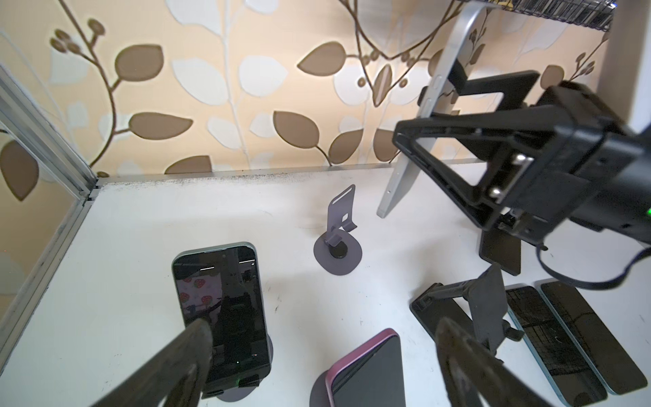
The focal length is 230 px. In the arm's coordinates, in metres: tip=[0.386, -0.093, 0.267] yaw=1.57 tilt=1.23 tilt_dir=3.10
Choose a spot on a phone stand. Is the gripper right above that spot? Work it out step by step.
Phone stand: pixel (482, 291)
Going straight down, the gripper lands at: (298, 401)
Error right in the picture ≈ 0.202 m
Error up in the picture ≈ 0.082 m
Picture right, in the arm's axes = (cos(yaw), sin(yaw)) = (cos(1.57), sin(1.57)) = (0.001, 1.000)
Picture up, in the arm's axes = (-sin(yaw), cos(yaw)) = (-1.000, 0.001)
Move = error right × picture right + error up × picture up = 0.202 × (0.001, 1.000) + 0.082 × (-1.000, 0.001) = (-0.082, 0.202) m
New position = tip + move = (0.386, -0.093) + (-0.082, 0.202) = (0.304, 0.109) m
Length of the move = √((-0.082)² + 0.202²) = 0.218 m
Lined up (within 0.02 m)? 0.218 ≥ 0.02, so no
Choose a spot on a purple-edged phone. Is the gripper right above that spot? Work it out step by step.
Purple-edged phone: pixel (365, 382)
Going straight down, the gripper lands at: (298, 401)
Error right in the picture ≈ 0.049 m
Error up in the picture ≈ 0.000 m
Picture right, in the arm's axes = (cos(yaw), sin(yaw)) = (cos(1.57), sin(1.57)) = (0.001, 1.000)
Picture up, in the arm's axes = (-sin(yaw), cos(yaw)) = (-1.000, 0.001)
Move = error right × picture right + error up × picture up = 0.049 × (0.001, 1.000) + 0.000 × (-1.000, 0.001) = (0.000, 0.049) m
New position = tip + move = (0.386, -0.093) + (0.000, 0.049) = (0.386, -0.044) m
Length of the move = √(0.000² + 0.049²) = 0.049 m
Lined up (within 0.02 m)? 0.049 ≥ 0.02, so no
